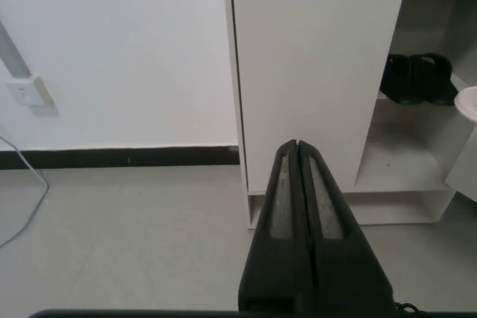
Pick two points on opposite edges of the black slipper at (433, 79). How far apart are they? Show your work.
Actual size: about 8.3 cm
Edges: (414, 82), (450, 77)
Apparent size = sqrt((450 - 414)^2 + (82 - 77)^2) = 36 px
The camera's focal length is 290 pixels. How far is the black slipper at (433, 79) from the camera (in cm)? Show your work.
Distance from the camera = focal length * actual size / apparent size = 290 * 8.3 / 36 = 66.9 cm
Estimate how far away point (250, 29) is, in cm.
44.7
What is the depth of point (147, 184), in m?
0.941
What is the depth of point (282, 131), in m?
0.577
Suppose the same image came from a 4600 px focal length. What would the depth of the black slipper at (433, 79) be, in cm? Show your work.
Distance from the camera = focal length * actual size / apparent size = 4600 * 8.3 / 36 = 1060.6 cm
